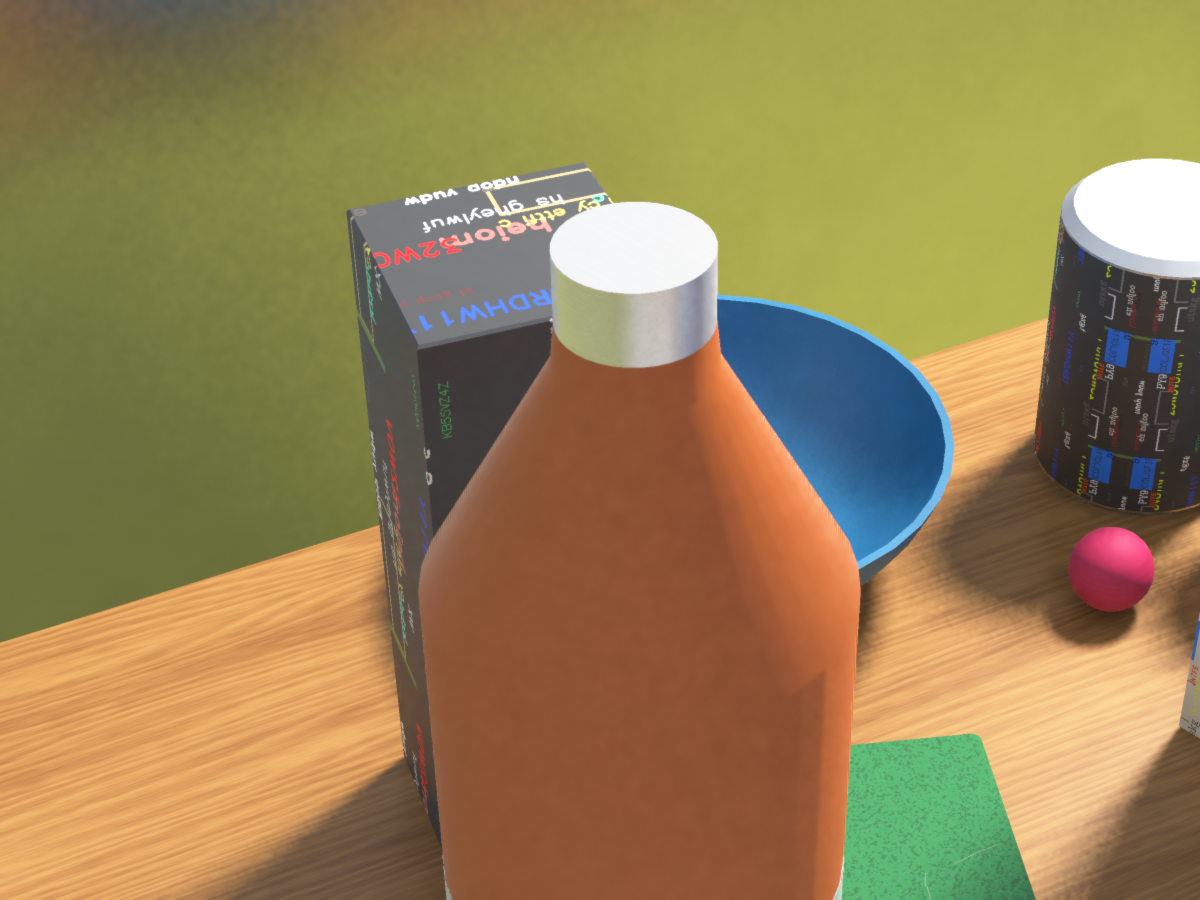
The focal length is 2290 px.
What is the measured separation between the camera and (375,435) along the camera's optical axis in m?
0.653

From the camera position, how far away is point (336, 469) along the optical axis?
3.568 ft

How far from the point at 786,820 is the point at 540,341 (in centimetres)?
16.8

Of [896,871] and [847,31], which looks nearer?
[896,871]

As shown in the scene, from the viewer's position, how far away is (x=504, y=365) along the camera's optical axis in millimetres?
576

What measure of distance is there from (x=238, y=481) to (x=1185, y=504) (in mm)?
449

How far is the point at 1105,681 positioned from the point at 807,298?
1.410 ft

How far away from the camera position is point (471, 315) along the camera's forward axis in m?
0.574

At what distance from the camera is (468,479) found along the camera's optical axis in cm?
59.3

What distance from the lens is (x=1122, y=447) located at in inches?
31.89

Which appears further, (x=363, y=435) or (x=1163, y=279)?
(x=363, y=435)

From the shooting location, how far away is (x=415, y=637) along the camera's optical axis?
66.6 centimetres

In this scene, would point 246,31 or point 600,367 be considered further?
point 246,31

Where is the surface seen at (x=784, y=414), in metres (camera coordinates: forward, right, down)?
(0.854, 0.069, -0.013)

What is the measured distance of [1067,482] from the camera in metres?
0.834

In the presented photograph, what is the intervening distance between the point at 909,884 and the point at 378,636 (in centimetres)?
22.4

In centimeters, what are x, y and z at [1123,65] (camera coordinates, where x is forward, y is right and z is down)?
(116.5, 26.6, -19.6)
